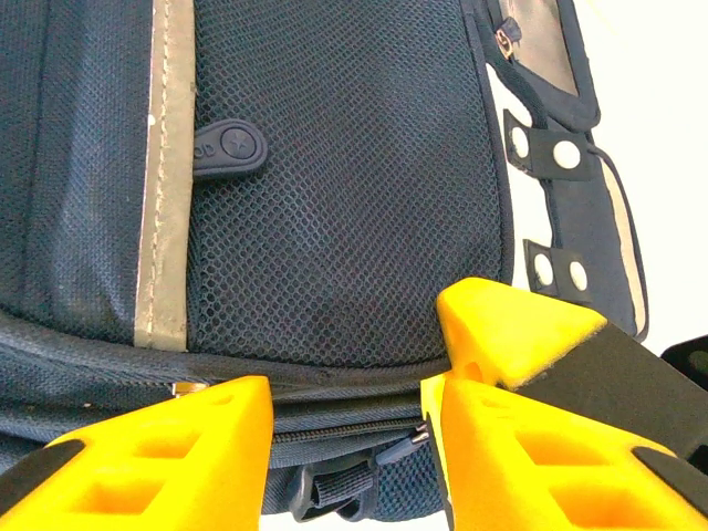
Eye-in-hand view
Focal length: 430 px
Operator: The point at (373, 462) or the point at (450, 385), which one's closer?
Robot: Between the point at (450, 385) and the point at (373, 462), the one more in the foreground is the point at (450, 385).
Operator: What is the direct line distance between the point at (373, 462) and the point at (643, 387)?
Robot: The segment joining the point at (373, 462) and the point at (643, 387) has a length of 8.8 cm.
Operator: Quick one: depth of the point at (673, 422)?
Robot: The z-distance from the camera to the point at (673, 422) is 9.7 cm.
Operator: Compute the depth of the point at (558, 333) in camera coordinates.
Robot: The distance from the camera to the point at (558, 333) is 10.4 cm.
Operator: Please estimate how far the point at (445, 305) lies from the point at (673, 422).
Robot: Measured in 3D, the distance from the point at (445, 305) to the point at (673, 422) is 5.8 cm.
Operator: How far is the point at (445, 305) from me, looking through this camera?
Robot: The point at (445, 305) lies at roughly 12.2 cm from the camera.
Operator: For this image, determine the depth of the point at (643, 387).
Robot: Along the camera's viewing axis, the point at (643, 387) is 10.0 cm out.
